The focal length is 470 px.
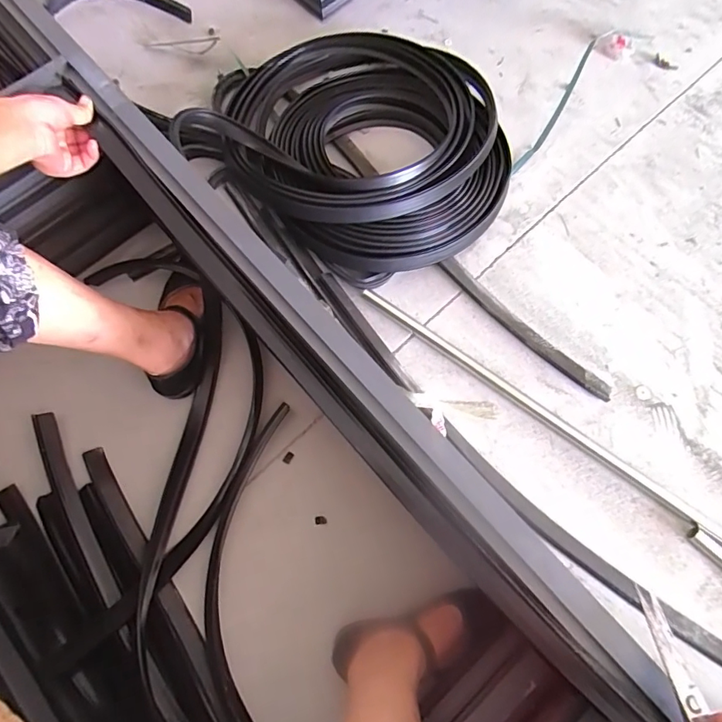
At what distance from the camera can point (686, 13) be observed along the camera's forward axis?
967mm

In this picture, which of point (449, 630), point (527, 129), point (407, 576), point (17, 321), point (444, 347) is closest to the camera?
point (17, 321)

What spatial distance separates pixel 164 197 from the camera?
54.9 cm

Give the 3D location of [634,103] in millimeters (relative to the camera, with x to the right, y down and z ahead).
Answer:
(535, -504, 917)

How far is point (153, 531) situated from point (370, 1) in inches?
43.91

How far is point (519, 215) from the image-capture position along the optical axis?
2.807 ft

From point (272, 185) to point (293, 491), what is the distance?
1.648 ft

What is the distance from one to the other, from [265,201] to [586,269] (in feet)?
1.90

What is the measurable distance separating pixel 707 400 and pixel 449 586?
20.36 inches

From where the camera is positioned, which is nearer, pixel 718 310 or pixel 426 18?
pixel 718 310

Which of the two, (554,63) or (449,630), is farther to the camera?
(554,63)

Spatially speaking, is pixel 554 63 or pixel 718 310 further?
pixel 554 63

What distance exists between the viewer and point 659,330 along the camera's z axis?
2.615 ft

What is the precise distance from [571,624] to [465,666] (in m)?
0.26

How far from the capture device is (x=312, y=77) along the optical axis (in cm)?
93.4

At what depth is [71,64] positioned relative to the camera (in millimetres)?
584

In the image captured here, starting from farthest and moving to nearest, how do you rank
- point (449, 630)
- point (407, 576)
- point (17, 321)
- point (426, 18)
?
point (426, 18) → point (407, 576) → point (449, 630) → point (17, 321)

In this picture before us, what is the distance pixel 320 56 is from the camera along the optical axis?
0.92 metres

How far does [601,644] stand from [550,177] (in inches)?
30.18

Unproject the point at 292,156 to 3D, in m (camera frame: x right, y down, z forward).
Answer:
(-0.118, -0.350, 0.803)

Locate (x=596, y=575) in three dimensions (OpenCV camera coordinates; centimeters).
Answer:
(34.3, 31.3, 68.3)

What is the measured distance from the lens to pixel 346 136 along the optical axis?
2.951 feet

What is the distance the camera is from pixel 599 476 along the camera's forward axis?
2.401 ft
